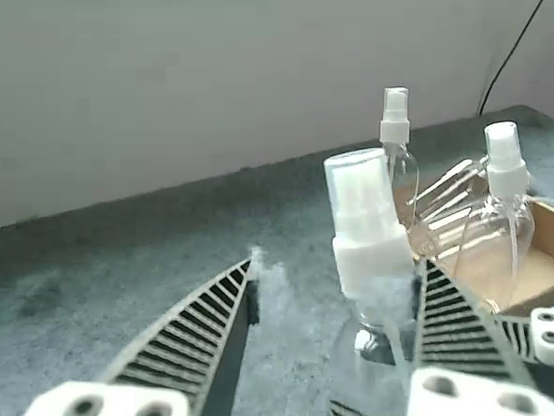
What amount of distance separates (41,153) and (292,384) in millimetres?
338

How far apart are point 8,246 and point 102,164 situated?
0.118 metres

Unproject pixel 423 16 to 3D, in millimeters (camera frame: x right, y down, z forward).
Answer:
(190, -249, 543)

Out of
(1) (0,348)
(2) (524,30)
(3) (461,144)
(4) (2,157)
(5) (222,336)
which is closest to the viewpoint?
(5) (222,336)

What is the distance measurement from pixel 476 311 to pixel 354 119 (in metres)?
0.495

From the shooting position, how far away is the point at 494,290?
33.3 centimetres

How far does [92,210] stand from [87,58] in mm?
159

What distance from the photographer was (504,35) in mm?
615

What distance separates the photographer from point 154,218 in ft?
1.466

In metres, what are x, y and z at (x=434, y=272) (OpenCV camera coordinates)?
(0.044, 0.018, 0.118)

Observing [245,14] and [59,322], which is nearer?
[59,322]

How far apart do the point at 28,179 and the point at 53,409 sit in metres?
0.428

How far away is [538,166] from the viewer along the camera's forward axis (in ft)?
1.642

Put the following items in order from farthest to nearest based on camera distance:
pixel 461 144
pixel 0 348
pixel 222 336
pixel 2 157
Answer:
pixel 461 144 → pixel 2 157 → pixel 0 348 → pixel 222 336

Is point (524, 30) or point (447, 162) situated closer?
point (447, 162)

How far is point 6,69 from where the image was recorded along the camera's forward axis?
0.386 meters

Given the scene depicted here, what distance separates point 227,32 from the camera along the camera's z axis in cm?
45.0

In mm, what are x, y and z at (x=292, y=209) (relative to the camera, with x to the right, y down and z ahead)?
(17, 2, 445)

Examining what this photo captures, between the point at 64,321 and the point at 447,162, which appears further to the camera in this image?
the point at 447,162

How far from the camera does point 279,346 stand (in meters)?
0.300

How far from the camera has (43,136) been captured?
16.70 inches

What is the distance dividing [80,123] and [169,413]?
42.0 centimetres

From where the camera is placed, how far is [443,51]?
1.906ft
